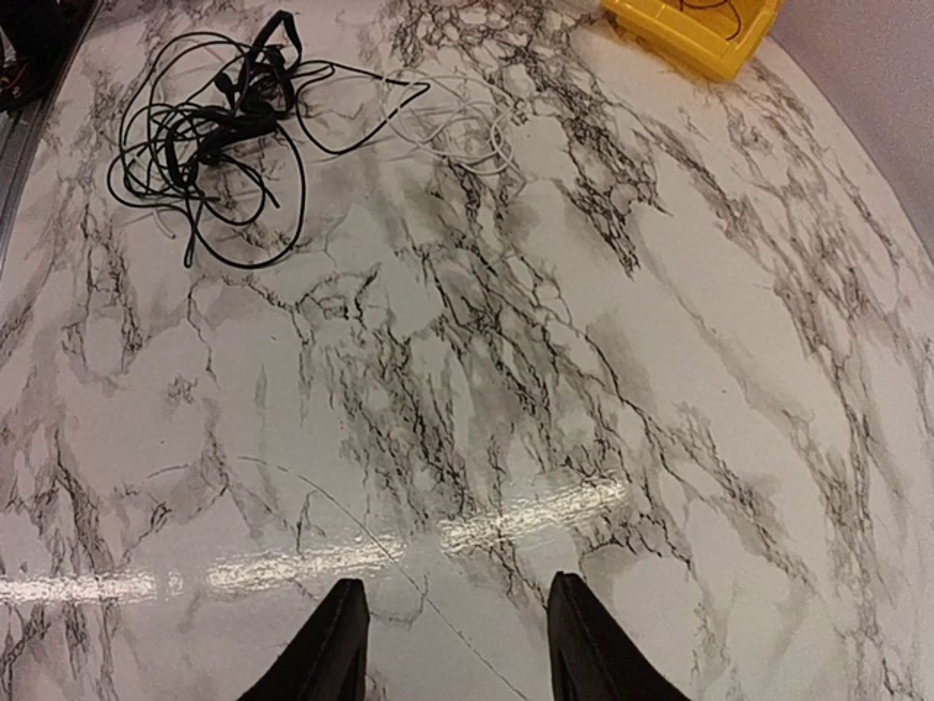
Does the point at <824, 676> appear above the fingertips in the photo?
no
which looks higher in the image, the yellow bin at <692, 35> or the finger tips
the yellow bin at <692, 35>
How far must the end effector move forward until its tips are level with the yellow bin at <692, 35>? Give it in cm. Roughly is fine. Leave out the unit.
32
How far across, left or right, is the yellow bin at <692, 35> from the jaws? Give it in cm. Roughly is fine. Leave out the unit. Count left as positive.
-18
